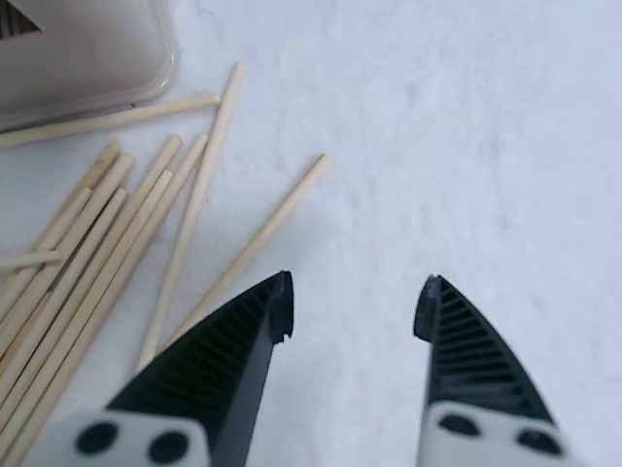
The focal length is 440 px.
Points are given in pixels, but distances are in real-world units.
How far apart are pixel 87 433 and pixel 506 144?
0.205 m

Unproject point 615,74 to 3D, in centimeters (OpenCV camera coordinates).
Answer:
(15.4, -7.5, 21.8)

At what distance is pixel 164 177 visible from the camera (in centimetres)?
20.0

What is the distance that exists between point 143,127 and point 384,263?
12.8 centimetres

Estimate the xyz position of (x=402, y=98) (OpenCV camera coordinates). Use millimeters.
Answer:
(47, -62, 214)

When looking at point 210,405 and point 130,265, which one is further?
point 130,265

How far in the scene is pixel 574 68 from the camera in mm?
219

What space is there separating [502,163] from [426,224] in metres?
0.048

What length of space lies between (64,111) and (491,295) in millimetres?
208

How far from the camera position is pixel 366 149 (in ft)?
0.688

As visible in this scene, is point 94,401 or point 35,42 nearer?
point 35,42

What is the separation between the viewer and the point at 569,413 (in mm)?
196

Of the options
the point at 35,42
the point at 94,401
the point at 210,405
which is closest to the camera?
the point at 210,405

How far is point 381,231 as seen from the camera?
204 millimetres

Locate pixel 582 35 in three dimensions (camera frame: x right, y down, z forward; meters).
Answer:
(0.139, -0.096, 0.222)

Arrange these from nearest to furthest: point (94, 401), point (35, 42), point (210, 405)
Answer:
1. point (210, 405)
2. point (35, 42)
3. point (94, 401)

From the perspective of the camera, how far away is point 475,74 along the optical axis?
8.55 inches

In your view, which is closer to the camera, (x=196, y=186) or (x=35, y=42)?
(x=35, y=42)

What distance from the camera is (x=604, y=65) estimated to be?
0.719ft

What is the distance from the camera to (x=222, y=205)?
0.203m

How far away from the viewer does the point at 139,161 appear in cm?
20.3

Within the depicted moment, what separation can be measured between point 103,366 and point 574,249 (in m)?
0.219

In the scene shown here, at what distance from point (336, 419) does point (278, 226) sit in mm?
88
